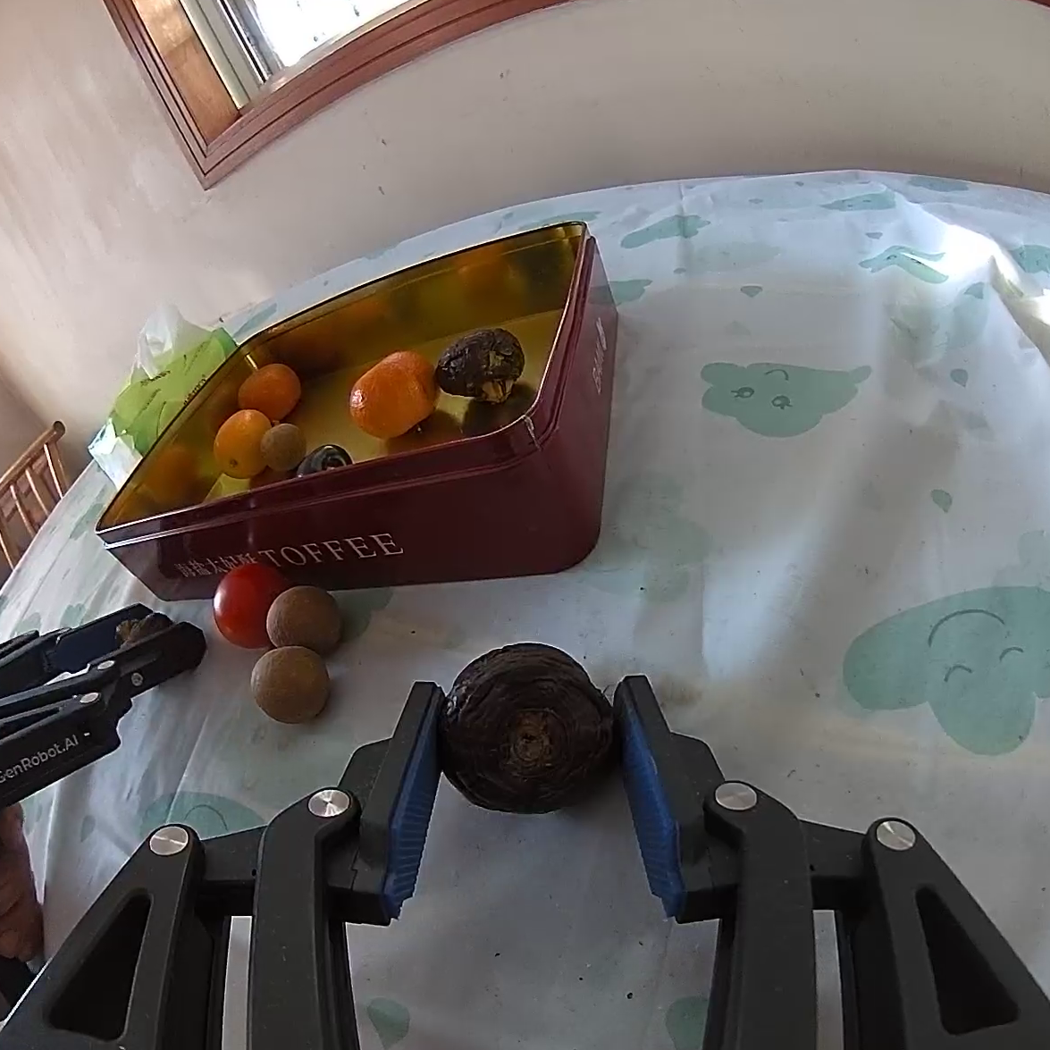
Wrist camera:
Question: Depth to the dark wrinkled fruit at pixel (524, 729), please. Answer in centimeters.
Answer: ~10.3 centimeters

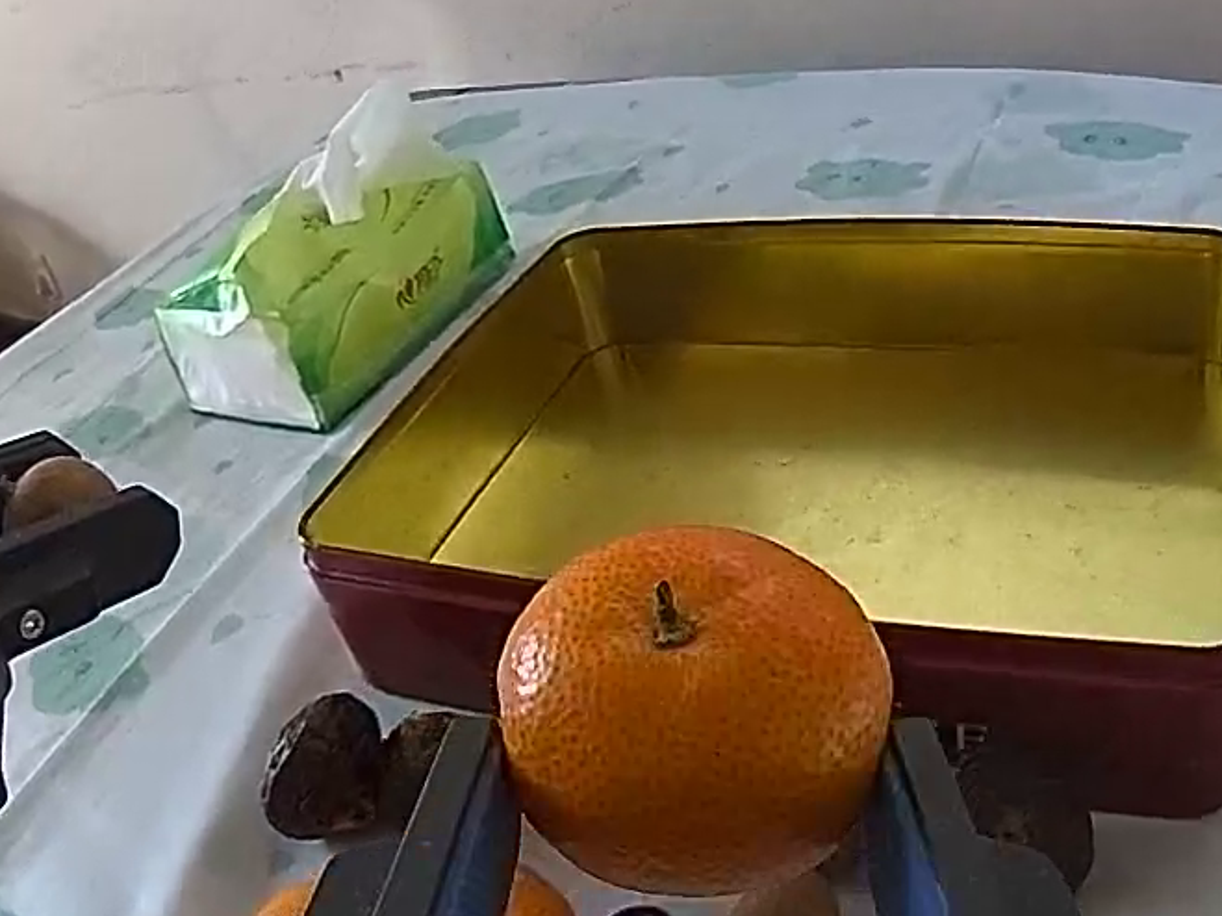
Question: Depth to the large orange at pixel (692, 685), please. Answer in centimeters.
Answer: ~10.5 centimeters

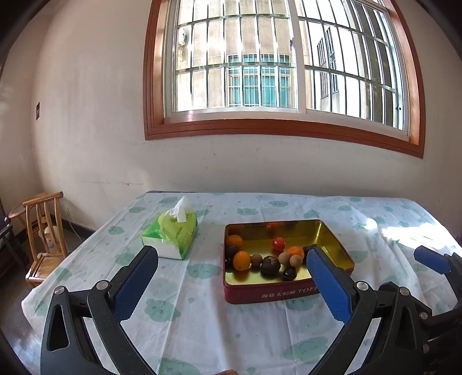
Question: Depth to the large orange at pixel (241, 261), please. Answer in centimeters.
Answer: ~31.6 centimeters

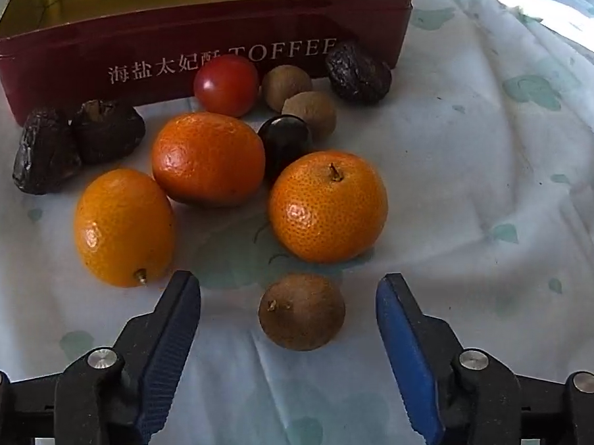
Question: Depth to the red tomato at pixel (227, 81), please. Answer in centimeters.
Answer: ~18.0 centimeters

